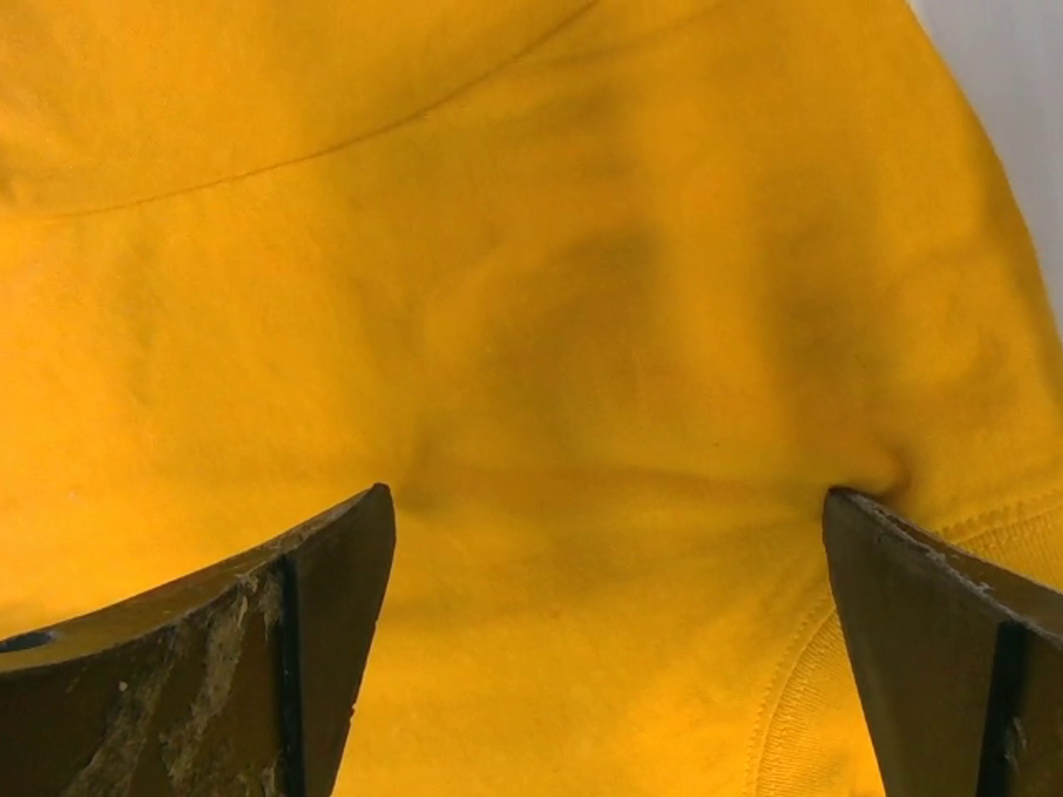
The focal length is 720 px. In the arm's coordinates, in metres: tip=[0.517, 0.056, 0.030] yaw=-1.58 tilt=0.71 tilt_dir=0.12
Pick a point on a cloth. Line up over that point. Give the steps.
Cloth: at (570, 264)
Where the gripper would land: (607, 502)
Offset right in the picture ≈ -0.007 m
Offset up in the picture ≈ 0.048 m
Picture right, in the arm's axes = (cos(yaw), sin(yaw)) = (cos(-1.58), sin(-1.58)) = (-0.009, -1.000)
Picture up, in the arm's axes = (-sin(yaw), cos(yaw)) = (1.000, -0.009)
Move = offset right · picture right + offset up · picture up = -0.007 · (-0.009, -1.000) + 0.048 · (1.000, -0.009) = (0.048, 0.007) m
Target = tip + move = (0.517, 0.056) + (0.048, 0.007) = (0.565, 0.063) m
Length of the move = √(0.048² + 0.007²) = 0.049 m
Already lined up (within 0.02 m)? 0.049 ≥ 0.02, so no
